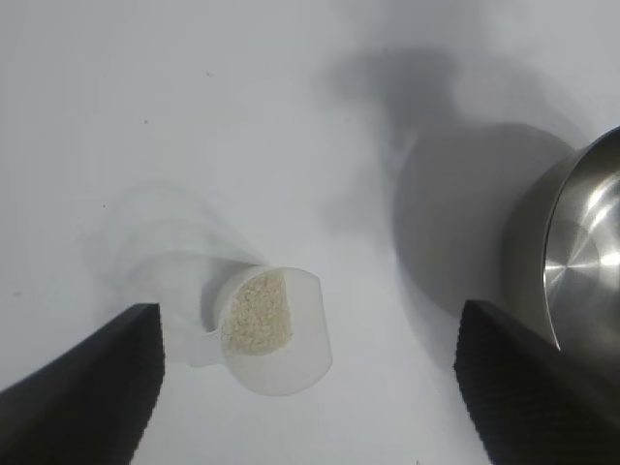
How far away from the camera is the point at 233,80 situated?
353 mm

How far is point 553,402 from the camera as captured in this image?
8.1 cm

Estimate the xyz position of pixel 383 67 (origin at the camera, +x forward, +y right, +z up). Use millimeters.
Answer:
(393, 52, 119)

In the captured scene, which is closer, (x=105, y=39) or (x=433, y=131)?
(x=105, y=39)

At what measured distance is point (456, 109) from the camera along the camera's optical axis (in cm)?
41.3

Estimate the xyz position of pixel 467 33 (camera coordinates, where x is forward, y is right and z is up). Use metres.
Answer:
(0.419, 0.126, 0.155)

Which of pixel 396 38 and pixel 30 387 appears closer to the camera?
pixel 30 387

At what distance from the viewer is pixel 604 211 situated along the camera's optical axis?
0.432 m

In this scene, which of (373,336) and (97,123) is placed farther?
(373,336)

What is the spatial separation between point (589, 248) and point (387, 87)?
0.224 m

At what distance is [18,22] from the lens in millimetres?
309

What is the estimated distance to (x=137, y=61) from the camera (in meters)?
0.332

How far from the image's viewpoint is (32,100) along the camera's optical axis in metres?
0.311

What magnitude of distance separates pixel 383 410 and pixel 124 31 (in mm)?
330

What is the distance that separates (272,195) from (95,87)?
0.135m

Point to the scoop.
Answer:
(266,330)

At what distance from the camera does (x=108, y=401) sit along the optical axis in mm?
94

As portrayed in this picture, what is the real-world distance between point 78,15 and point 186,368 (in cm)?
24.1
